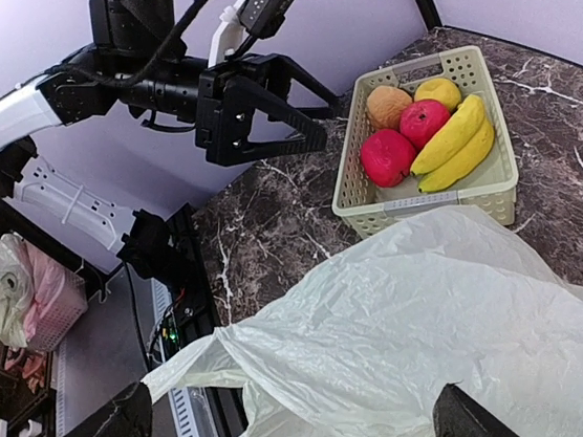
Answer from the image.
What's the z-distance of the point at 322,129 from the camera? [cm] Just the number.
24.9
What distance is the point at 560,3 from the camera at? [cm] Just the number.
38.9
Which has more distance from the camera: the point at 531,33 or the point at 495,298?
point at 531,33
Quick sanity check: the point at 101,280 more than 30 cm out from the camera? (yes/no)
Yes
